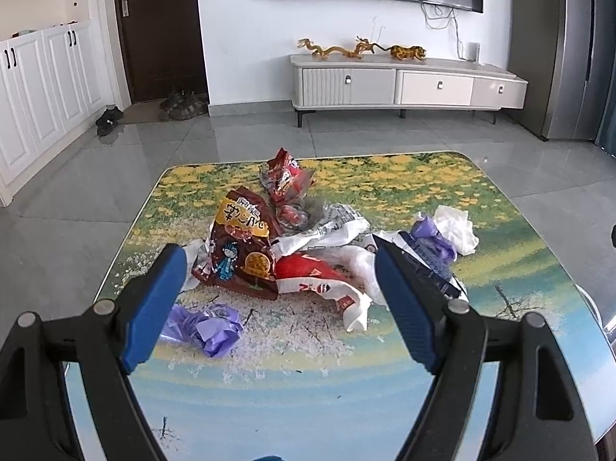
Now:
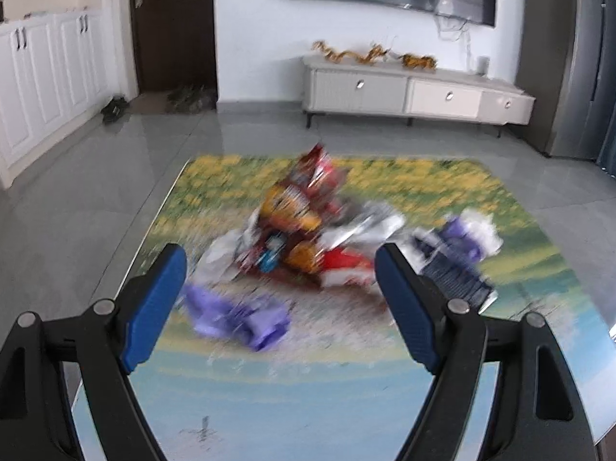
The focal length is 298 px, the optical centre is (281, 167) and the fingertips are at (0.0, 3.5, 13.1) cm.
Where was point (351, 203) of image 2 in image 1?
[314, 207]
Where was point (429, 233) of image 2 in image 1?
[395, 235]
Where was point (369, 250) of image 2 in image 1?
[331, 255]
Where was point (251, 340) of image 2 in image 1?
[205, 346]
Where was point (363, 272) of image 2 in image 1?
[319, 278]
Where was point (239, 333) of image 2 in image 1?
[195, 339]
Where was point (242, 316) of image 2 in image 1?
[195, 323]
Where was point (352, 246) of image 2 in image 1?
[312, 251]
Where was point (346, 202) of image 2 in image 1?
[309, 207]
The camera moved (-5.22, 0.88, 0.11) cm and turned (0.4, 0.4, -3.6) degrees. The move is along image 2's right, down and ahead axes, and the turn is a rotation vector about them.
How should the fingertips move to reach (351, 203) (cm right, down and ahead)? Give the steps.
In image 1: (314, 207)
Lens distortion: small
Corrected for the turn = (314, 207) rotated by (-0.4, -0.4, 3.6) degrees = (309, 211)
Parallax in x = 309 − 351 = -42 px
Pixels from centre = 309 − 281 = 28 px
Depth = (focal length × move right − pixels from centre × move ahead) ÷ parallax = (298 × (-5.22) − 28 × 0.11) ÷ (-42) = (-1555.56 − 3.08) ÷ (-42) = -1558.64 ÷ (-42) = 37.1 cm
Right of the camera ≈ 8.9 cm
Down from the camera ≈ 4.7 cm
From the fingertips = (right, down, depth) − fingertips = (8.9, 4.7, 37.1) − (0.0, 3.5, 13.1) = (8.9, 1.2, 24.0) cm
Between the fingers? no
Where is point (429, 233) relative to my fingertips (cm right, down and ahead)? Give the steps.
In image 1: (395, 235)
Lens distortion: too large to triangulate
Depth ≈ 31.8 cm
Right of the camera ≈ 17.7 cm
Down from the camera ≈ 8.0 cm
From the fingertips = (right, down, depth) − fingertips = (17.7, 8.0, 31.8) − (0.0, 3.5, 13.1) = (17.7, 4.5, 18.7) cm
Between the fingers? no
